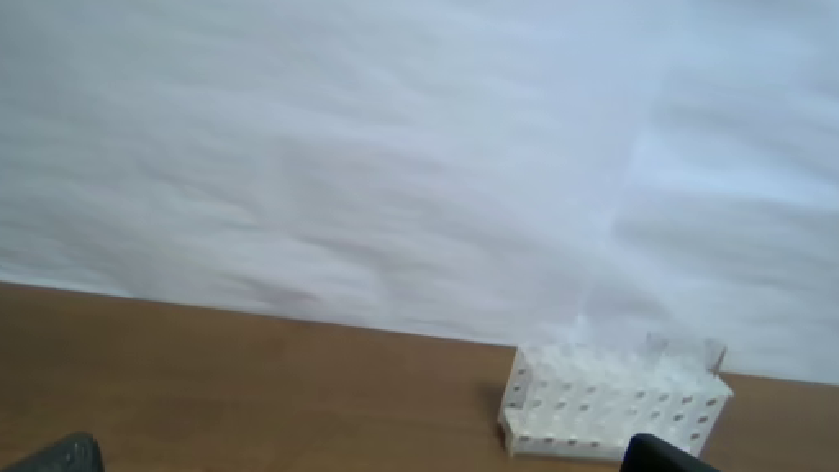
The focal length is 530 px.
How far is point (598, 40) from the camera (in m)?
0.534
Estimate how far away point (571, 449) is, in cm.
48.8
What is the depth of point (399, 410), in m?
0.521
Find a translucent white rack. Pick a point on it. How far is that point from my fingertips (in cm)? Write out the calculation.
Where the fingertips would meet: at (359, 468), depth ≈ 9.7 cm
Translucent white rack: at (589, 395), depth ≈ 46.5 cm
Forward = object depth − fingertip depth = 46.5 − 9.7 = 36.8 cm
Right of the fingertips ≈ 20.2 cm
Down from the fingertips ≈ 7.3 cm
Straight-line distance = √(forward² + right² + down²) = √(36.8² + 20.2² + 7.3²) = 42.6 cm
